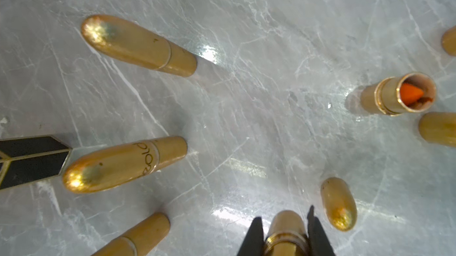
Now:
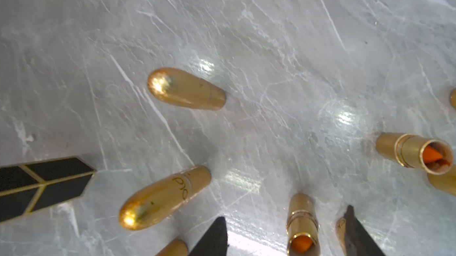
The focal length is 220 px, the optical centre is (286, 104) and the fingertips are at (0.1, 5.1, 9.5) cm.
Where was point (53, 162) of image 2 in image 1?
[22, 139]
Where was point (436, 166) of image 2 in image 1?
[418, 106]
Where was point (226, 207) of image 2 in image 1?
[205, 176]
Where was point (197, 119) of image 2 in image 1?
[169, 87]
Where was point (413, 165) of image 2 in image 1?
[395, 109]
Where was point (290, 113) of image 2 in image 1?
[266, 73]
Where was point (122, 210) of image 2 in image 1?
[66, 171]
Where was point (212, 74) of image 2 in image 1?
[180, 38]
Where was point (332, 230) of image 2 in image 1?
[317, 193]
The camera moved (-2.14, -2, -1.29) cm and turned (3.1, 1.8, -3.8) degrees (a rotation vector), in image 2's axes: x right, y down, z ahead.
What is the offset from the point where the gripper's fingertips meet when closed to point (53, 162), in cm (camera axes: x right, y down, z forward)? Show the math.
Same point in image 1: (22, 139)
Lens distortion: small
Corrected for the turn = (22, 139) rotated by (-3.1, -1.8, 3.8) degrees = (0, 134)
Disparity in x = 0 − 53 = -53 px
Pixels from centre = 0 − 286 = -286 px
Depth = (focal length × move right − pixels from centre × move ahead) / disparity = (220 × (-2.14) − (-286) × (-1.29)) / (-53) = (-470.8 − 368.94) / (-53) = -839.74 / (-53) = 15.8 cm
Right of the camera ≈ -16.8 cm
Down from the camera ≈ 3.9 cm
Offset = (right, down, depth) − fingertips = (-16.8, 3.9, 15.8) − (0.1, 5.1, 9.5) = (-16.9, -1.2, 6.3) cm
Between the fingers? no
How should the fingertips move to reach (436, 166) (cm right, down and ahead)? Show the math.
Same point in image 1: (418, 106)
Lens distortion: small, but non-square pixels can throw off triangulation
Estimated depth ≈ 11.1 cm
Right of the camera = (x − centre x) × depth / focal length = (436 − 286) × 11.1 / 220 = 7.6 cm
Down from the camera = (y − centre y) × depth / focal length = (166 − 104) × 11.1 / 220 = 3.1 cm
Offset = (right, down, depth) − fingertips = (7.6, 3.1, 11.1) − (0.1, 5.1, 9.5) = (7.5, -2.0, 1.6) cm
Between the fingers? no
